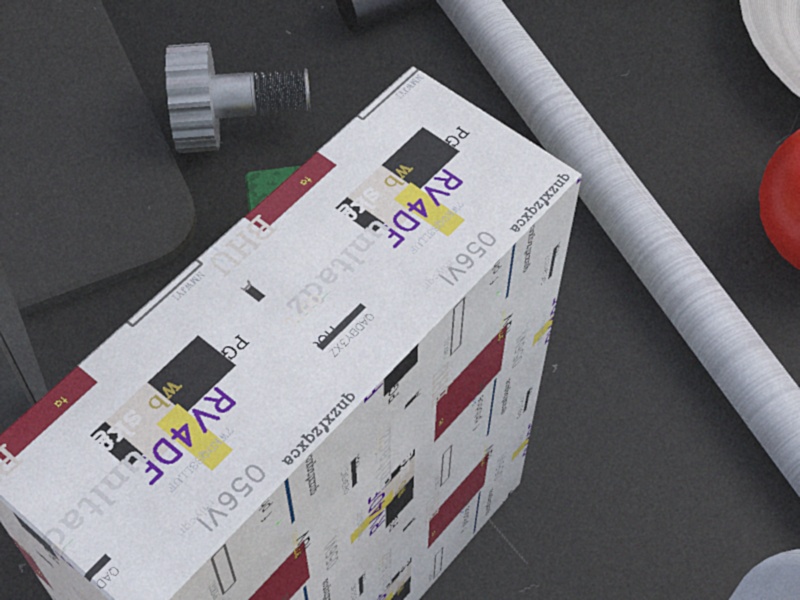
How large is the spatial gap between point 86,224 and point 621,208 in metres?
0.231

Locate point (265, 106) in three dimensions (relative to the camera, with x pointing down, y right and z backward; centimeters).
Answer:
(-8.7, -6.0, -58.4)

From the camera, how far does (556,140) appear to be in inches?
22.89

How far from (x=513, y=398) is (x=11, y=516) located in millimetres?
178

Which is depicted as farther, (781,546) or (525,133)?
(525,133)

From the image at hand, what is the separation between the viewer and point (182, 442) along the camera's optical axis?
30.2 cm

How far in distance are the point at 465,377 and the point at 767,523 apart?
0.198 metres

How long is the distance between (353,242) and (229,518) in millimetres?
79

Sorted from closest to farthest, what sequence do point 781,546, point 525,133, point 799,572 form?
point 799,572, point 781,546, point 525,133

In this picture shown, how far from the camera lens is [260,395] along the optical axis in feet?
1.014

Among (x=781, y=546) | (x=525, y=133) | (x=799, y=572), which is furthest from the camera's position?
(x=525, y=133)

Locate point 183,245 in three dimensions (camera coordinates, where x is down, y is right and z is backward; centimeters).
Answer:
(-2.4, -9.4, -56.9)

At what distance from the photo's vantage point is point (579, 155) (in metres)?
0.573

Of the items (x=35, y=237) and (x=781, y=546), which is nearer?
(x=781, y=546)

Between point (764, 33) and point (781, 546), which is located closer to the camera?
point (781, 546)

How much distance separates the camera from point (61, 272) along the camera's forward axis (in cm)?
55.5

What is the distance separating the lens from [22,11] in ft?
2.082

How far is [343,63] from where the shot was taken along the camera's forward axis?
63.1cm

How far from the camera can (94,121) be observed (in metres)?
0.599

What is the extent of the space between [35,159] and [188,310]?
0.296 m

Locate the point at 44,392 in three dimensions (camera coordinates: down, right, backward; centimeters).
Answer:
(2.7, -10.5, -38.6)

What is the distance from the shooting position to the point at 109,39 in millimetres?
625

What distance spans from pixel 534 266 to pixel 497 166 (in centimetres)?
3.2
